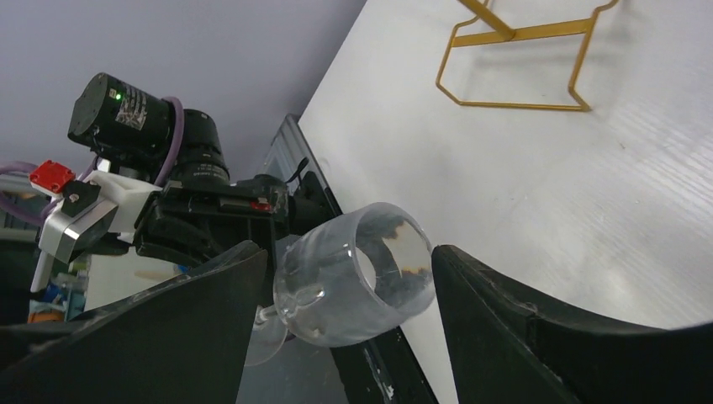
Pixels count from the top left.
Distance of point (293, 209) from the lens?
Answer:
22.3 inches
How much distance separates the camera from point (569, 101)?
Answer:
13.4 inches
Depth ordering question: point (438, 114) in front of point (684, 164) relative to the camera?
Answer:
no
How far away does point (277, 101) sit from the point where this was shot?
Answer:
30.3 inches
distance camera point (415, 21)
Answer:
20.9 inches
How far away from the viewer does point (251, 139) sit?
Answer:
31.8 inches
I need the actual distance from point (438, 114) to point (569, 101), not the on-screen one.
Answer:
6.3 inches
